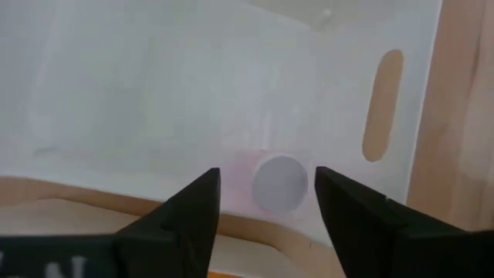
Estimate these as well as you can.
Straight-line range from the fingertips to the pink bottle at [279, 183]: 0.8 cm.
